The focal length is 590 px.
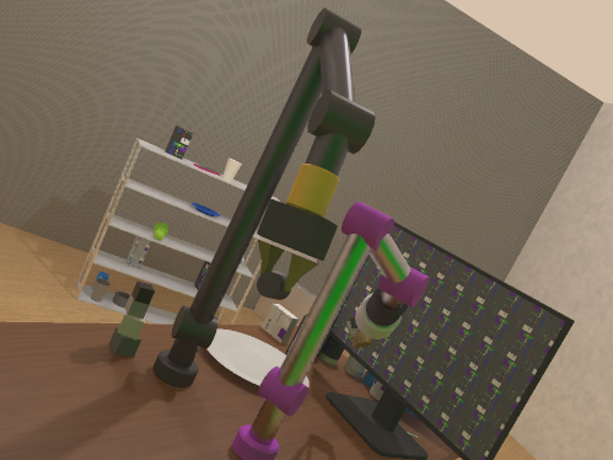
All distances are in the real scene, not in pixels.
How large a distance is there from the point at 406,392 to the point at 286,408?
0.44 meters

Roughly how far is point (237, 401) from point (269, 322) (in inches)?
18.86

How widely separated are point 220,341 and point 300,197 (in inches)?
27.04

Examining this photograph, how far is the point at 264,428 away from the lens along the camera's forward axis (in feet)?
3.12

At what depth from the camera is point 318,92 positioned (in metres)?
1.00

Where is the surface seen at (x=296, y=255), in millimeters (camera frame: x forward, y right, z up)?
(766, -13, -32)

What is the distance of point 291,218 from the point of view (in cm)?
77.3

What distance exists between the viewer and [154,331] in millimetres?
1265

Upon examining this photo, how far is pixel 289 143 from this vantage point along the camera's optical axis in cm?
101.1

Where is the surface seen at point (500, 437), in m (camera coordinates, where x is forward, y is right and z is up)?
(1.101, 0.356, -0.380)

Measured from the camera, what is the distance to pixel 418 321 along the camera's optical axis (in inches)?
52.06

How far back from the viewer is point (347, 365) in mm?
1609

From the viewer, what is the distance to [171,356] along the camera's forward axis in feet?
3.56

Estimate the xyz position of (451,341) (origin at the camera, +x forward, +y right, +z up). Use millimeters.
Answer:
(1242, 300, -230)

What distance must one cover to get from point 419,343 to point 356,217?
50.3cm

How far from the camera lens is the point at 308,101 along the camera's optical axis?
99.7 centimetres

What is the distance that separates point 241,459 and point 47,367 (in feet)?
1.15

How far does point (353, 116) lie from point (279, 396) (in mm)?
452
